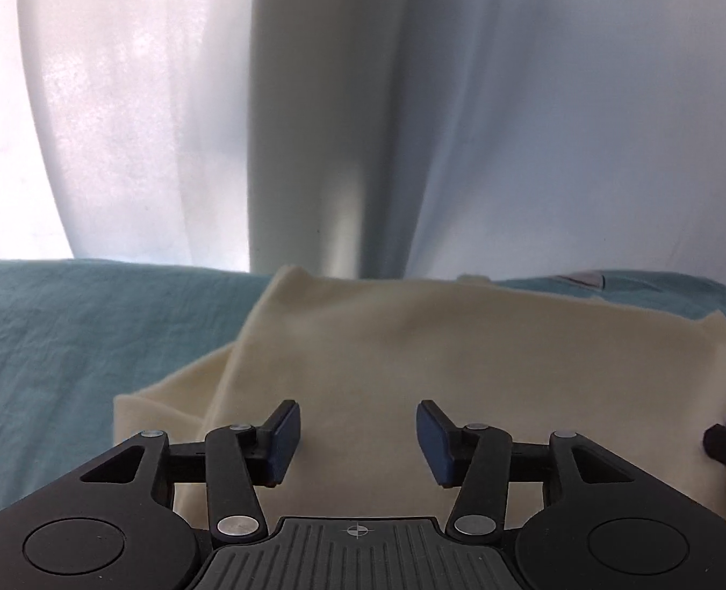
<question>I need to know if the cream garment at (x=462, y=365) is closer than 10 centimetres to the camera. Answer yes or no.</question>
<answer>no</answer>
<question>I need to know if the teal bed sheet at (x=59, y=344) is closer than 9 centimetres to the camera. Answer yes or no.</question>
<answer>no</answer>
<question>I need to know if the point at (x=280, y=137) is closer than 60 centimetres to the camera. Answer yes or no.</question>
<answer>yes</answer>
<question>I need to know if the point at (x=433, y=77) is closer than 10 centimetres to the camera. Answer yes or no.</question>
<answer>no</answer>
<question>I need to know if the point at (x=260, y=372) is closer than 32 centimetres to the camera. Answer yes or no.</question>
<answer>yes</answer>
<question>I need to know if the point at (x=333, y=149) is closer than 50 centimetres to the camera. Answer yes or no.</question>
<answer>yes</answer>
